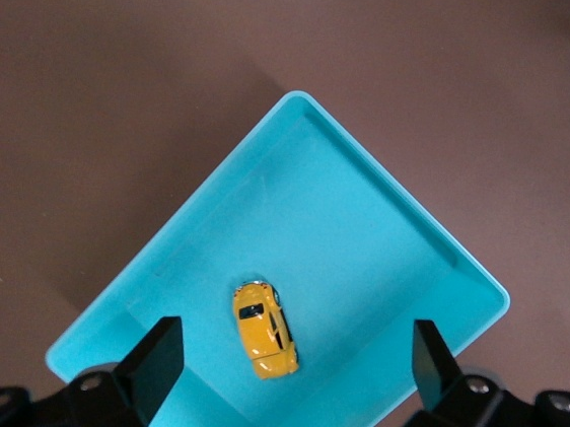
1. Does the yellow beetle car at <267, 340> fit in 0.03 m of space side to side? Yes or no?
no
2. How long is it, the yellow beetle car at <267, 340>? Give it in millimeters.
101 mm
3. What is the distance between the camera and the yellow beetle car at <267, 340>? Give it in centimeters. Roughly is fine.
39 cm
